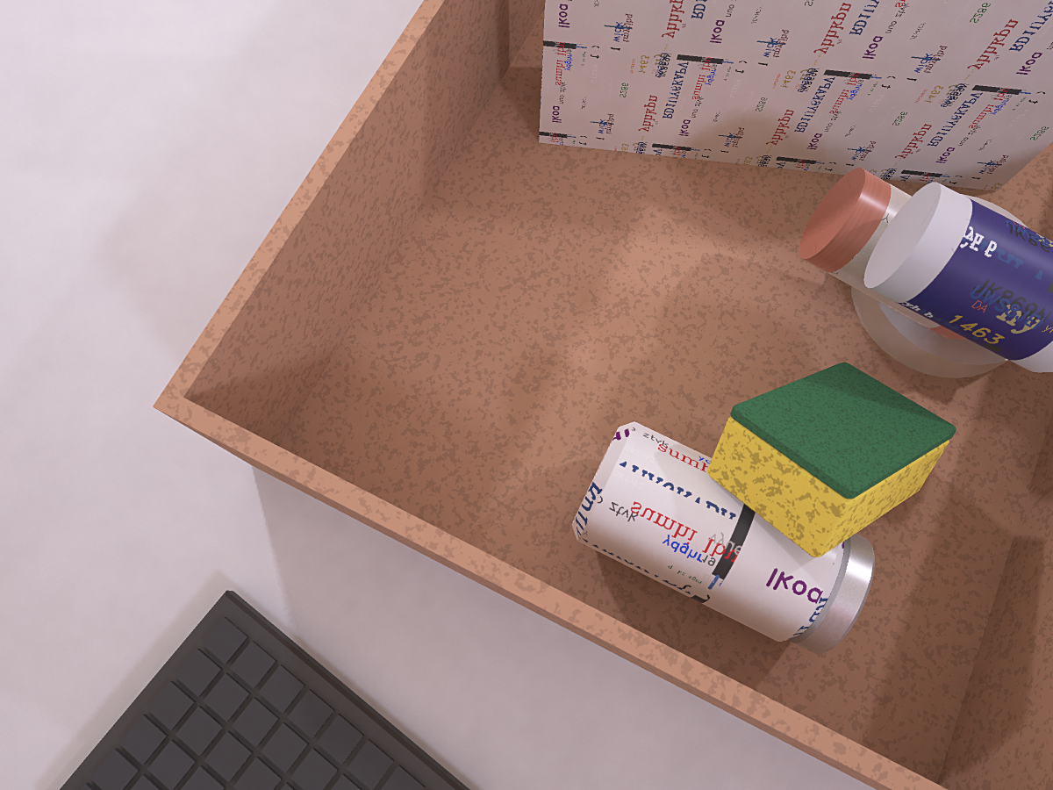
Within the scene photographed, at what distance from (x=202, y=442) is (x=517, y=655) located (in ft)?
0.69

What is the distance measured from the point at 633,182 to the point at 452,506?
9.00 inches

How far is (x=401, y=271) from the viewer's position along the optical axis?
45.6 centimetres

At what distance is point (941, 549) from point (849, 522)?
5.01 inches

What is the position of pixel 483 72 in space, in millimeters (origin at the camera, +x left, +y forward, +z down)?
(26, 460, -195)

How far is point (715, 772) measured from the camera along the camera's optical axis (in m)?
0.38

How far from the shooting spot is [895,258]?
339mm

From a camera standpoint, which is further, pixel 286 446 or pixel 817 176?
pixel 817 176

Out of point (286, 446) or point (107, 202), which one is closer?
point (286, 446)

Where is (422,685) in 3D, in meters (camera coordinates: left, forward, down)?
(0.053, 0.393, 0.149)

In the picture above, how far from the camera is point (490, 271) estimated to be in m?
0.46

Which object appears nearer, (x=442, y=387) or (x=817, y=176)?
(x=442, y=387)

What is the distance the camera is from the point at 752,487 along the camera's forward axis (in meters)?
0.34

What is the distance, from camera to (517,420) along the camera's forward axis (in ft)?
1.41

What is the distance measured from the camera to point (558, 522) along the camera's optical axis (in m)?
0.41

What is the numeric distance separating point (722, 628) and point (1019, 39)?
1.051 ft

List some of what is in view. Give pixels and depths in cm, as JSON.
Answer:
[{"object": "jar", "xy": [718, 544], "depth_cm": 34.8}]

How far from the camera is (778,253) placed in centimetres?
46.2
